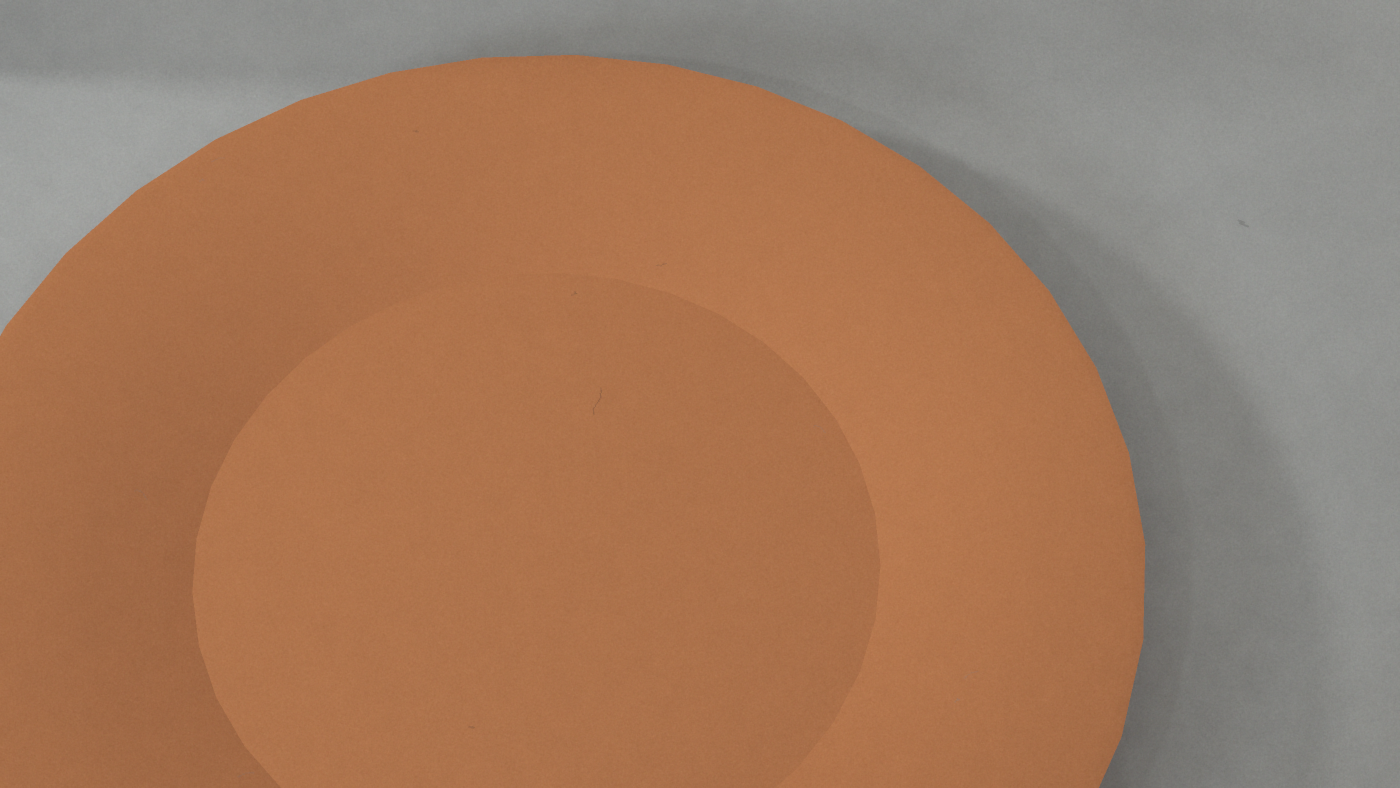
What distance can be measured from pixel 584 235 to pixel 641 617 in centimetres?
9.5

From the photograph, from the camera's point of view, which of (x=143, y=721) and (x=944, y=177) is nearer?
(x=143, y=721)

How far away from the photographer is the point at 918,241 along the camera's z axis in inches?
19.54

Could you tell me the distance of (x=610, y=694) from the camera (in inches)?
17.67

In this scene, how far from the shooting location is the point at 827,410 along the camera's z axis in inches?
19.11

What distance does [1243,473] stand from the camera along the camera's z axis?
0.483 metres

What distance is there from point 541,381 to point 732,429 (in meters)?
0.043

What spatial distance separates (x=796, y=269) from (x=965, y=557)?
7.9 centimetres

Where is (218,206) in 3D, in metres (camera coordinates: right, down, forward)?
(-0.107, -0.042, 0.499)

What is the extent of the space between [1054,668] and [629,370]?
0.114 meters

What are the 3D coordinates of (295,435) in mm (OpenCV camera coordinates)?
(-86, 9, 480)

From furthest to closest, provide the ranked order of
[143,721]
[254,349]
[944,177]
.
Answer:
[944,177] > [254,349] > [143,721]

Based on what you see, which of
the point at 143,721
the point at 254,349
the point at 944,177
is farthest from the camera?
the point at 944,177

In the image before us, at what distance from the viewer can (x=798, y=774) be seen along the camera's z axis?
1.443 feet

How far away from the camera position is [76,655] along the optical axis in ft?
1.457

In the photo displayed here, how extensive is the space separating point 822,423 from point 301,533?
11.3cm

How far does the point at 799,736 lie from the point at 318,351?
5.40 inches

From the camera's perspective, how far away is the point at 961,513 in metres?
0.466

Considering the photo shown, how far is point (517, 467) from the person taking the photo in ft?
1.564

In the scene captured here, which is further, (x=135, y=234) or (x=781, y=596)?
(x=135, y=234)

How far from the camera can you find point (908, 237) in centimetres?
49.7

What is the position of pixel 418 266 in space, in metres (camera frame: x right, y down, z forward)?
(-0.063, -0.028, 0.502)

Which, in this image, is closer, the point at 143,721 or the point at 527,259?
the point at 143,721
